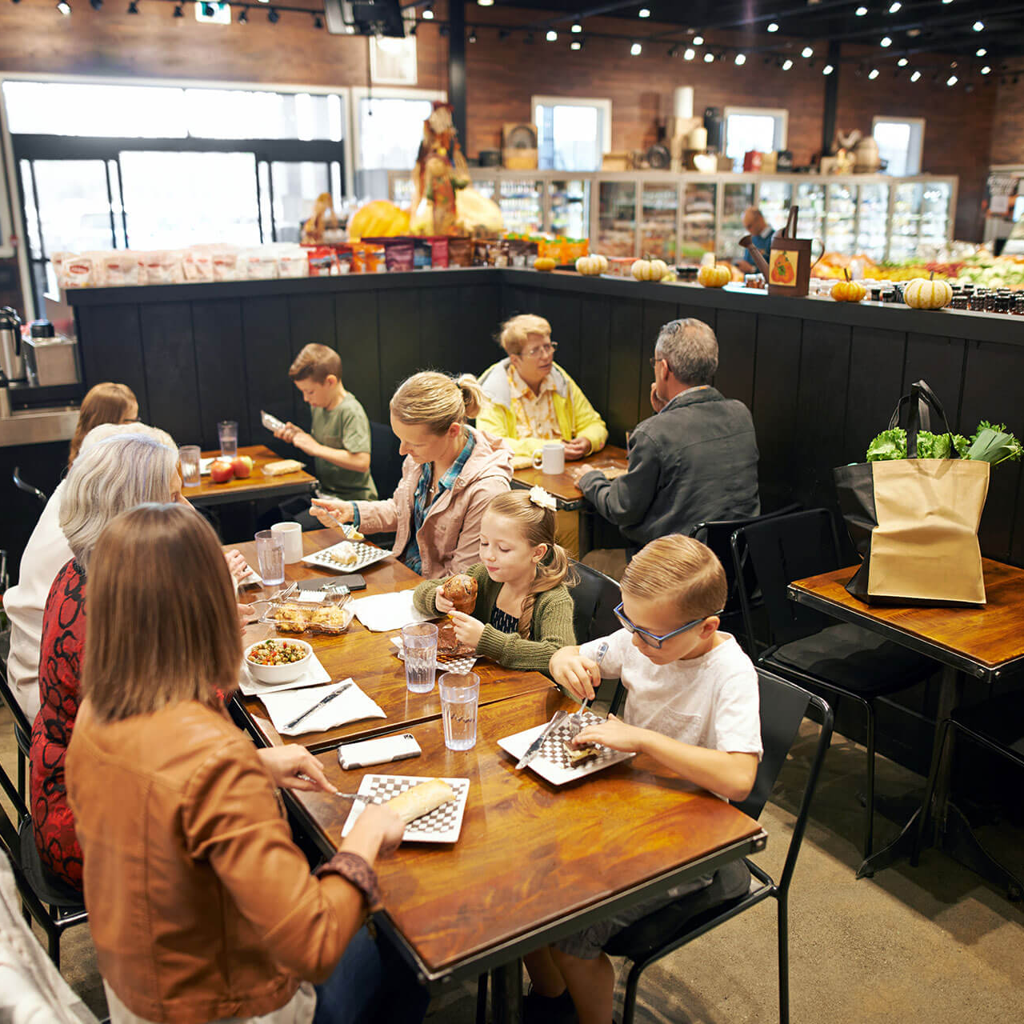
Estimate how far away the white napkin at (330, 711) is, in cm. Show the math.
Edge pixels: (271, 720), (374, 701)
Actual span ≈ 22.7 cm
Span in the image = √((374 - 271)² + (720 - 701)²) = 105 px
Focal length ≈ 990 px
Depth = focal length × actual span / span in the image = 990 × 22.7 / 105 = 214.0 cm
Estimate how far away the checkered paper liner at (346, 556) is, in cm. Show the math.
Edge pixels: (302, 559), (391, 552)
Actual span ≈ 27.6 cm
Span in the image = √((391 - 302)² + (559 - 552)²) = 89 px
Depth = focal length × actual span / span in the image = 990 × 27.6 / 89 = 307.0 cm
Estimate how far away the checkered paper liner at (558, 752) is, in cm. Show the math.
Edge pixels: (497, 742), (633, 755)
Actual span ≈ 26.4 cm
Span in the image = √((633 - 497)² + (755 - 742)²) = 137 px
Depth = focal length × actual span / span in the image = 990 × 26.4 / 137 = 190.8 cm
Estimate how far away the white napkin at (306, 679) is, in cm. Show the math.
Edge pixels: (239, 681), (326, 670)
Actual span ≈ 20.1 cm
Span in the image = √((326 - 239)² + (681 - 670)²) = 88 px
Depth = focal length × actual span / span in the image = 990 × 20.1 / 88 = 226.1 cm
